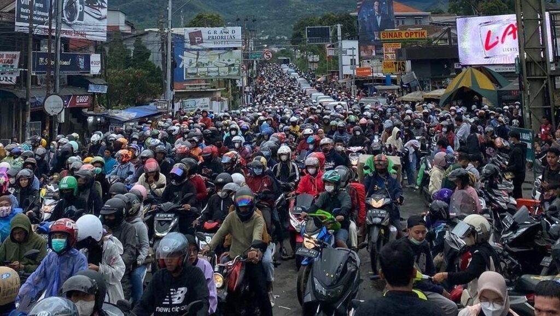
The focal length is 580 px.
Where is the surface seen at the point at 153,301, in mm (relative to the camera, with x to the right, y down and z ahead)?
(-1009, 1147, 4652)

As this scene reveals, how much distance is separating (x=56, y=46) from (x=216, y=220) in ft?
50.4

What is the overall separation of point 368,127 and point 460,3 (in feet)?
197

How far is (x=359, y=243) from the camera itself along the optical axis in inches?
316

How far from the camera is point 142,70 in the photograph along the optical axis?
42.9 meters

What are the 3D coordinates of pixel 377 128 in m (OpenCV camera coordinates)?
(3.20, -0.97, 19.17)

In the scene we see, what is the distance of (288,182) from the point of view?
10492 mm

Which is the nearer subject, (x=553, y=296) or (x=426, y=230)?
(x=553, y=296)

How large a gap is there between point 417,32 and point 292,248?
46.7 m

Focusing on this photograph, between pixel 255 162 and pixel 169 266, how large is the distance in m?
4.90

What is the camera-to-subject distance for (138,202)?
263 inches

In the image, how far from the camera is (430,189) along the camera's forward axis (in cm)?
997

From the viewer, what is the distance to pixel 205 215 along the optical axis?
7910 millimetres

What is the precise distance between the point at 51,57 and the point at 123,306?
25.4 meters

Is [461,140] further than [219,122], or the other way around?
[219,122]

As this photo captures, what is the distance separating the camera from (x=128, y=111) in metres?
28.0

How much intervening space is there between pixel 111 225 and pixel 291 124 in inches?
532

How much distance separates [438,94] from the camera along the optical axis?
34.2 m

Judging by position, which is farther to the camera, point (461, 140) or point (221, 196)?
point (461, 140)

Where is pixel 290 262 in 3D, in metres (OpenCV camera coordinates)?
(0.17, 1.69, 9.44)

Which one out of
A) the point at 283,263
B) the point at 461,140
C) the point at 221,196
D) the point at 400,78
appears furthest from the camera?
the point at 400,78

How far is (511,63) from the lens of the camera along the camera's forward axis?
33.2 m

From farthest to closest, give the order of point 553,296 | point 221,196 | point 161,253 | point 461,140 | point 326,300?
1. point 461,140
2. point 221,196
3. point 326,300
4. point 161,253
5. point 553,296
